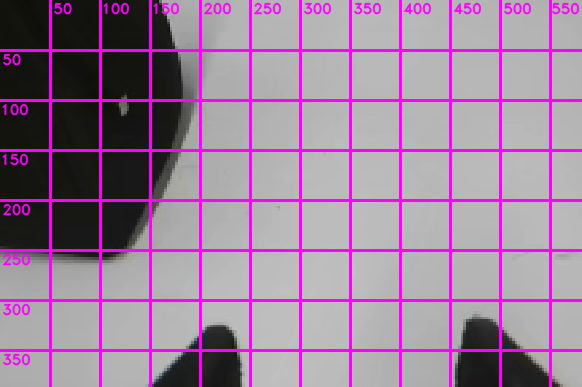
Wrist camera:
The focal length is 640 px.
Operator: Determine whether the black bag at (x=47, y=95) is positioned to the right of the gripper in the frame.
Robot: no
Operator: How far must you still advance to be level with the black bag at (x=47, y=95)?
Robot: Roughly 20.3 centimetres.
